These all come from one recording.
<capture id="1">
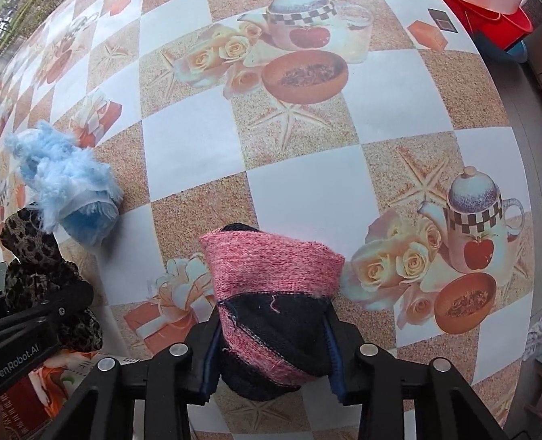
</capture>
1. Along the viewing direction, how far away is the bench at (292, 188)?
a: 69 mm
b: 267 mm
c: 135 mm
c
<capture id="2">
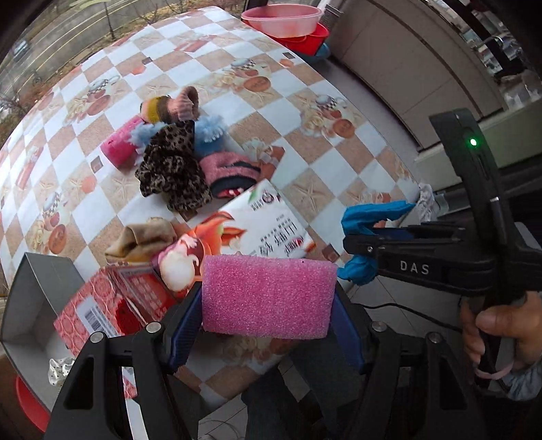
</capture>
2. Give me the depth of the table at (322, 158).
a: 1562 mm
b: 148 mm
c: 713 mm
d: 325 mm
d
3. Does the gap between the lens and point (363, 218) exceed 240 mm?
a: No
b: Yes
a
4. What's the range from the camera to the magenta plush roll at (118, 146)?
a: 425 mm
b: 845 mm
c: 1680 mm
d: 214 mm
d
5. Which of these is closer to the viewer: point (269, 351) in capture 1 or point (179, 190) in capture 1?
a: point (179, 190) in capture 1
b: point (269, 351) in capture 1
b
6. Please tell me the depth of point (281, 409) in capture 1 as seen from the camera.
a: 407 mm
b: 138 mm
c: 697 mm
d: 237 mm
b
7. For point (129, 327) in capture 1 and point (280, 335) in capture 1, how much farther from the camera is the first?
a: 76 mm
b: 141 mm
a
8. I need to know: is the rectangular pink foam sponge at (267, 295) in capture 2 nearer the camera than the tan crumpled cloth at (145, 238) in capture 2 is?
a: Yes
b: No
a
